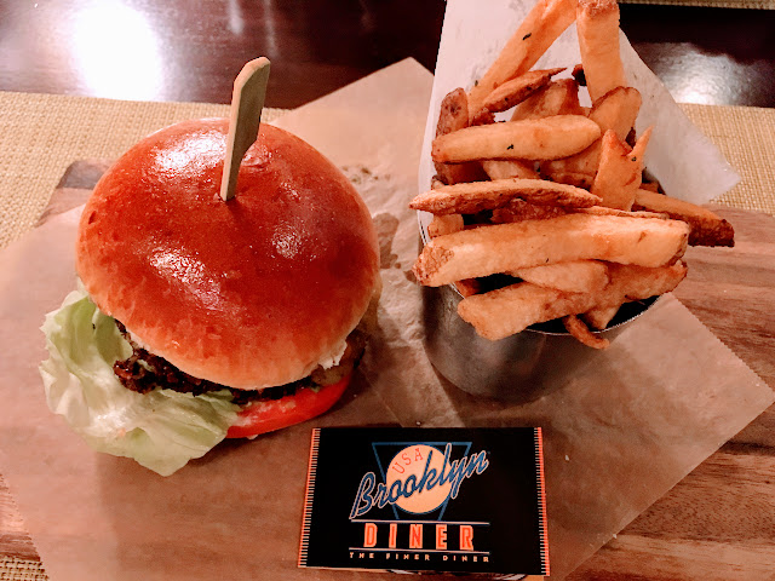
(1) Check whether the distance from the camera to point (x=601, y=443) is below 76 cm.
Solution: yep
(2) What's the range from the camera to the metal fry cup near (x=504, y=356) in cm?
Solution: about 32.3 cm
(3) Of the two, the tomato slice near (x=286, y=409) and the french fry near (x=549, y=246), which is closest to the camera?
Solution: the french fry
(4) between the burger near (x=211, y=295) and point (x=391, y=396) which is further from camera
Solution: point (x=391, y=396)
